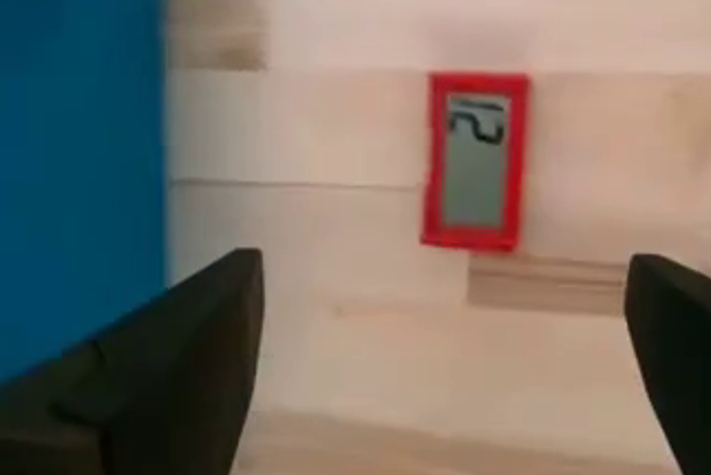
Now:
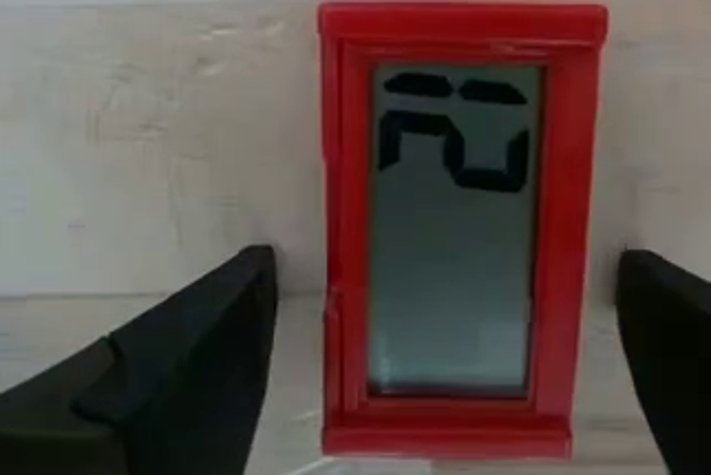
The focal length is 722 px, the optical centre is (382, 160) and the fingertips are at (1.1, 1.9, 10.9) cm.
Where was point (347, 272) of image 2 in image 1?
[437, 175]
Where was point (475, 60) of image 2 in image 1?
[483, 94]
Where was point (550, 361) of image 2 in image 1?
[510, 217]
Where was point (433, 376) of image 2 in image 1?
[467, 221]
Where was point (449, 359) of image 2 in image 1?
[474, 214]
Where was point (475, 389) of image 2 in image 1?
[489, 232]
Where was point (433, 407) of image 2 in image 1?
[466, 231]
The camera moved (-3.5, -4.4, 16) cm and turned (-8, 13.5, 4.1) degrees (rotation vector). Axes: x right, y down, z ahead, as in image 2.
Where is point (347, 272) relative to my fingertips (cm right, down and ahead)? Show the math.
In image 1: (437, 175)
Lens distortion: small
Without the rotation = (437, 175) rotated by (8, -13.5, -4.1) degrees = (263, 75)
Parallax in y = 75 - 272 = -197 px
Pixels from centre = 75 - 160 = -85 px
Depth = (focal length * move down - pixels from centre * move ahead) / parallax = (722 * (-4.4) - (-85) * 16) / (-197) = (-3176.8 - (-1360)) / (-197) = -1816.8 / (-197) = 9.2 cm
Right of the camera = (x - centre x) * depth / focal length = (347 - 382) * 9.2 / 722 = -0.4 cm
Down from the camera = (y - centre y) * depth / focal length = (272 - 160) * 9.2 / 722 = 1.4 cm
Offset = (right, down, depth) - fingertips = (-0.4, 1.4, 9.2) - (1.1, 1.9, 10.9) = (-1.5, -0.5, -1.7) cm
Is that point where the fingertips would close? yes
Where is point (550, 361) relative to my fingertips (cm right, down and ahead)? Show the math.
In image 1: (510, 217)
Lens distortion: small
Without the rotation = (510, 217) rotated by (8, -13.5, -4.1) degrees = (338, 112)
Parallax in y = 112 - 361 = -249 px
Pixels from centre = 112 - 160 = -48 px
Depth = (focal length * move down - pixels from centre * move ahead) / parallax = (722 * (-4.4) - (-48) * 16) / (-249) = (-3176.8 - (-768)) / (-249) = -2408.8 / (-249) = 9.7 cm
Right of the camera = (x - centre x) * depth / focal length = (550 - 382) * 9.7 / 722 = 2.3 cm
Down from the camera = (y - centre y) * depth / focal length = (361 - 160) * 9.7 / 722 = 2.7 cm
Offset = (right, down, depth) - fingertips = (2.3, 2.7, 9.7) - (1.1, 1.9, 10.9) = (1.2, 0.8, -1.2) cm
Is that point where the fingertips would close? yes
